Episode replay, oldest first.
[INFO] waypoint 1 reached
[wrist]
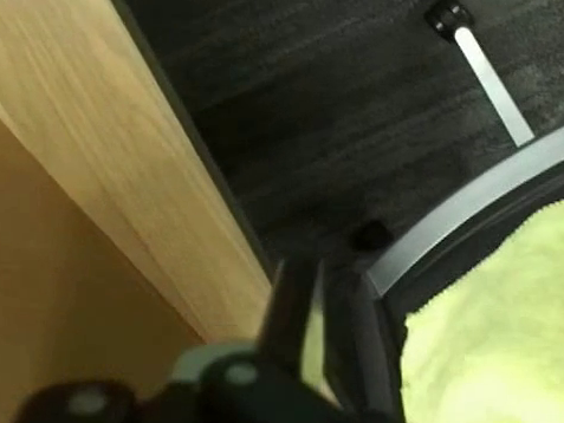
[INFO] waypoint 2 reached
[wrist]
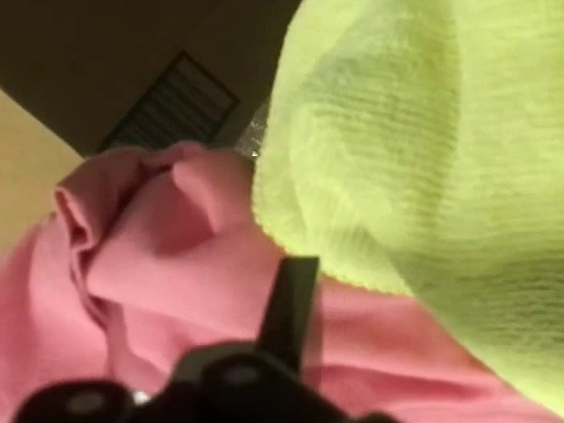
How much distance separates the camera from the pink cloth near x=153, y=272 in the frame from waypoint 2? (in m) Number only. 0.21
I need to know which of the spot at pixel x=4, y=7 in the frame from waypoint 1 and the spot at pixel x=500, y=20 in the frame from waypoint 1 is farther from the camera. spot at pixel x=500, y=20 in the frame from waypoint 1
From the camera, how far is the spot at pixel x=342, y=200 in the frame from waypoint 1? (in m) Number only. 1.51
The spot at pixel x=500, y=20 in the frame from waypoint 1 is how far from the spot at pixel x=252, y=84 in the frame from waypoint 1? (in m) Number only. 0.42
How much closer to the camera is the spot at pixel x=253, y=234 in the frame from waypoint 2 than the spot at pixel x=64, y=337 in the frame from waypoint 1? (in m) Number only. 0.38
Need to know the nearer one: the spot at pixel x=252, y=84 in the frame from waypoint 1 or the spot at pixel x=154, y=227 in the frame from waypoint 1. spot at pixel x=154, y=227 in the frame from waypoint 1
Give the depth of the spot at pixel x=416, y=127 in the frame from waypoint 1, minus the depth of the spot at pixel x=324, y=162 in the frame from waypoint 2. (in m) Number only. 1.29
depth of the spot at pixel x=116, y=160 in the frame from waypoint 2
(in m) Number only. 0.22
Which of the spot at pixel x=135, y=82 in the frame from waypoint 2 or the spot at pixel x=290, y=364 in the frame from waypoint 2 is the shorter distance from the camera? spot at pixel x=290, y=364 in the frame from waypoint 2
